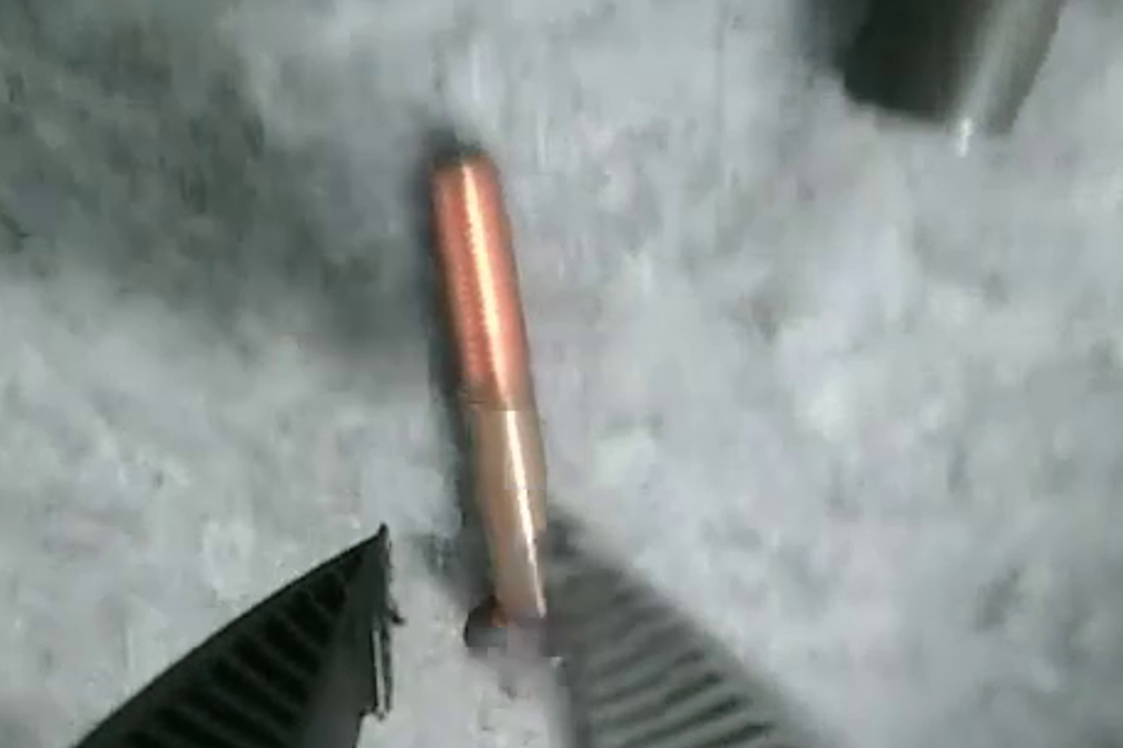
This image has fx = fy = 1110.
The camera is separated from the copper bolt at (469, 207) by 13.4 cm.
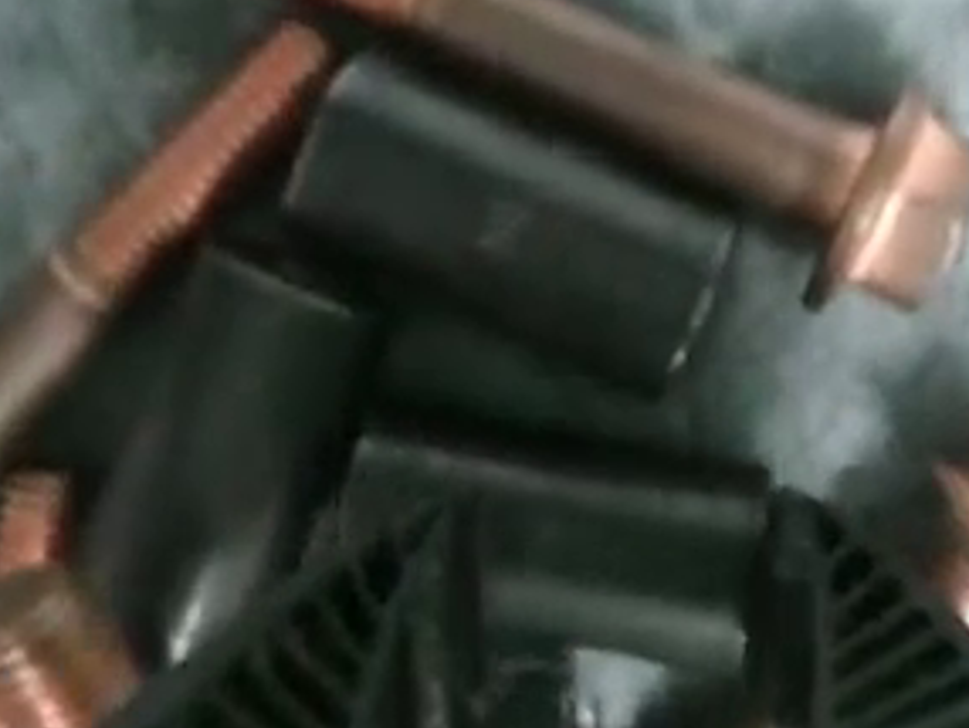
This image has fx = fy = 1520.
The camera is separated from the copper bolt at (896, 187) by 10.5 cm.
